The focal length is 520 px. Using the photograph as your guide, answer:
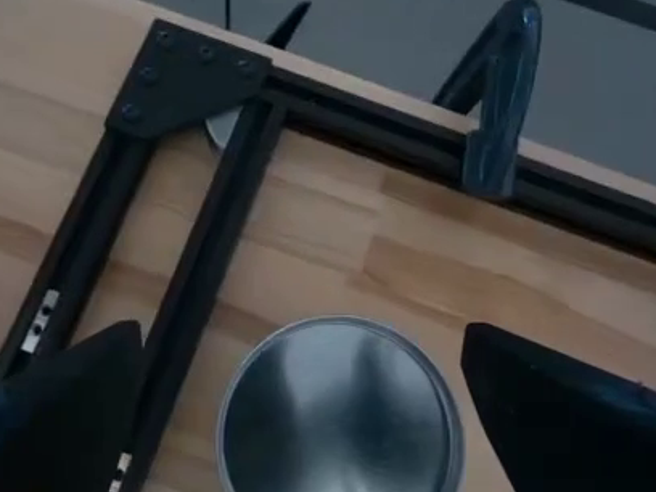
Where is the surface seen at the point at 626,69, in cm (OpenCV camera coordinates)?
(71.4, -42.5, 135.8)

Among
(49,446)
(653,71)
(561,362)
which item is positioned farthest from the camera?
(653,71)

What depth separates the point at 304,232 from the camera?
0.246 m

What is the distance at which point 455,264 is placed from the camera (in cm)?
25.5

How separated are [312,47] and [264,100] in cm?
103.2

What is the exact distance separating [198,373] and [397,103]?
0.154m

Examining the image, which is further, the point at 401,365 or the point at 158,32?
the point at 158,32

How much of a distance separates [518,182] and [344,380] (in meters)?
0.156

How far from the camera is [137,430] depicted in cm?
19.9

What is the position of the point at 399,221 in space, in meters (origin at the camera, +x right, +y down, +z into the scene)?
(0.033, -0.012, 0.255)

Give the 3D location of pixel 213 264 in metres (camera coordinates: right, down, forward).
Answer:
(-0.050, 0.008, 0.222)

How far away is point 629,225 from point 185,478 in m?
0.233

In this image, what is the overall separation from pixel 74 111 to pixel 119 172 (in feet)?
0.136

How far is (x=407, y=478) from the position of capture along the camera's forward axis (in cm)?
13.8

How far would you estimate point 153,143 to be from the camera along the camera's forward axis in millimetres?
233

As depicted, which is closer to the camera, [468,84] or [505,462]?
[505,462]

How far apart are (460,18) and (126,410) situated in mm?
1359

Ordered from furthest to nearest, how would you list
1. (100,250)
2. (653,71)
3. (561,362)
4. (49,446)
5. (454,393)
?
(653,71)
(454,393)
(100,250)
(561,362)
(49,446)

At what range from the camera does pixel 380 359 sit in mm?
145

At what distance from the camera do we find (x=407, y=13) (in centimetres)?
125.8

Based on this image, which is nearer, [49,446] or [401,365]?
[49,446]

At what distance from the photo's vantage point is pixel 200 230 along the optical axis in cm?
22.1

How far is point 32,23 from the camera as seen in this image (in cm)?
23.7
